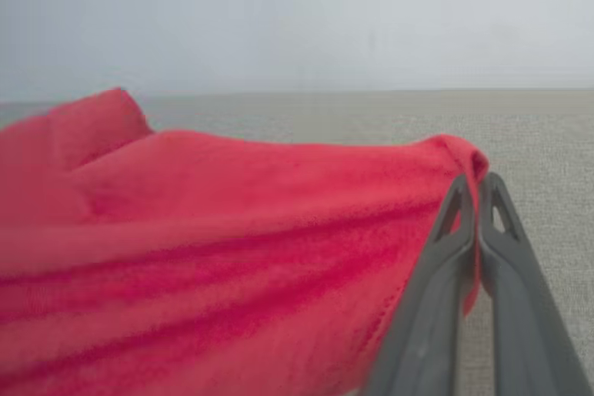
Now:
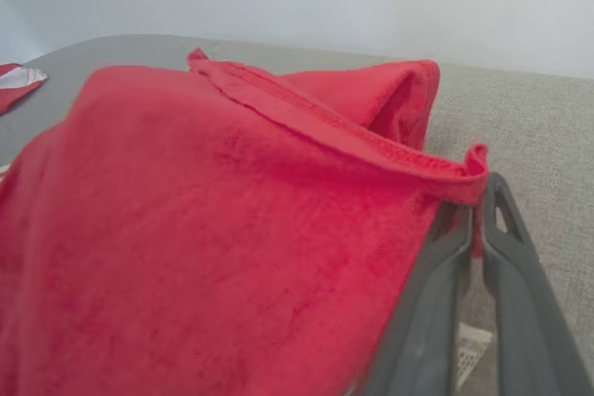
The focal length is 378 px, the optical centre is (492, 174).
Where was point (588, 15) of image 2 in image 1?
[436, 33]
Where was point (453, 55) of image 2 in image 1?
[321, 83]
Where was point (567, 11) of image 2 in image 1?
[417, 31]
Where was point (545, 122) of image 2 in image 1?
[390, 134]
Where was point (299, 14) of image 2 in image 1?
[152, 62]
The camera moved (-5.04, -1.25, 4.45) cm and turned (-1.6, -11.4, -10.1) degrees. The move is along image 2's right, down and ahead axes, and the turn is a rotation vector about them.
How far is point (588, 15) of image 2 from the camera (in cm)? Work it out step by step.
Match in image 1: (436, 33)
Lens distortion: small
Corrected for the turn = (436, 33) rotated by (1.6, 11.4, 10.1) degrees = (538, 20)
Parallax in x = 538 - 588 = -50 px
Pixels from centre = 538 - 492 = 46 px
Depth = (focal length * move right - pixels from centre * move ahead) / parallax = (378 * (-5.04) - 46 * 4.45) / (-50) = (-1905.12 - 204.7) / (-50) = -2109.82 / (-50) = 42.2 cm
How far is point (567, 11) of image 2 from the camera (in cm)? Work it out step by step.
Match in image 1: (417, 31)
Lens distortion: small
Corrected for the turn = (417, 31) rotated by (1.6, 11.4, 10.1) degrees = (519, 16)
Parallax in x = 519 - 567 = -48 px
Pixels from centre = 519 - 492 = 27 px
Depth = (focal length * move right - pixels from centre * move ahead) / parallax = (378 * (-5.04) - 27 * 4.45) / (-48) = (-1905.12 - 120.15) / (-48) = -2025.27 / (-48) = 42.2 cm
